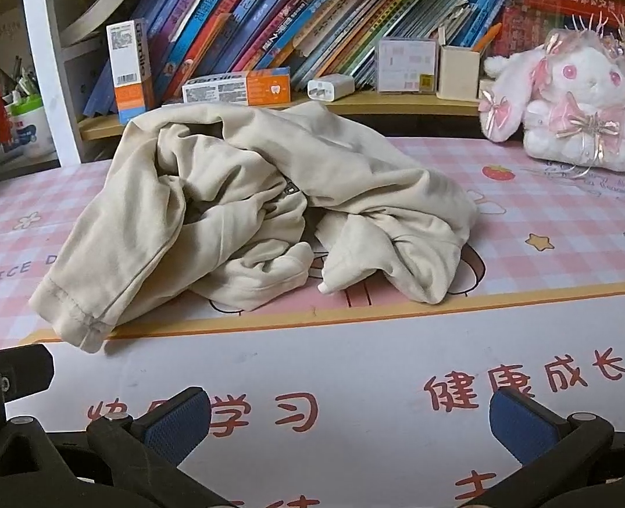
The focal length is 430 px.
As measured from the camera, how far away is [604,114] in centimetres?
41.0

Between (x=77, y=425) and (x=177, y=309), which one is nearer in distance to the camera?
(x=77, y=425)

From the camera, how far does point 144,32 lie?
508 mm

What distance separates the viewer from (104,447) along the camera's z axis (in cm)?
7.2

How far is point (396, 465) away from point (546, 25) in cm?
62.2

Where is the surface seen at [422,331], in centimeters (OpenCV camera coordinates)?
(6.7, 4.7, 25.7)

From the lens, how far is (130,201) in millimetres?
252

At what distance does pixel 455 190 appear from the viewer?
1.011 ft

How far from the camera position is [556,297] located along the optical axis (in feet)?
0.90

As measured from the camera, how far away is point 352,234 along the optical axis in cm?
27.9

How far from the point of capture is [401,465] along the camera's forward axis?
18.4 centimetres

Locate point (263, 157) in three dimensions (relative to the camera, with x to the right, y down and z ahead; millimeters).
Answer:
(-34, -67, 298)

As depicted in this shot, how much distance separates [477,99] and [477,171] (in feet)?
0.53

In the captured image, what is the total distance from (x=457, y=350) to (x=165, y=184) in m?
0.21

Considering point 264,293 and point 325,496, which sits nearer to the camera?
point 325,496

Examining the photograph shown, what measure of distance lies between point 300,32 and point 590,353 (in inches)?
20.47

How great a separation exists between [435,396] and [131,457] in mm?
182

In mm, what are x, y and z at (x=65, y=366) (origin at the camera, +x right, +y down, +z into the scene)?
(-164, 70, 246)

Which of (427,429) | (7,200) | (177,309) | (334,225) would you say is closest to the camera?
(427,429)

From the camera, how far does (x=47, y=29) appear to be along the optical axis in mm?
440

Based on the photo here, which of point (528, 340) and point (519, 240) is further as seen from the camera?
point (519, 240)

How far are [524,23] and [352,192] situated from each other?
45.6cm

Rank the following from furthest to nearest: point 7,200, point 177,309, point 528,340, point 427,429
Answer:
1. point 7,200
2. point 177,309
3. point 528,340
4. point 427,429
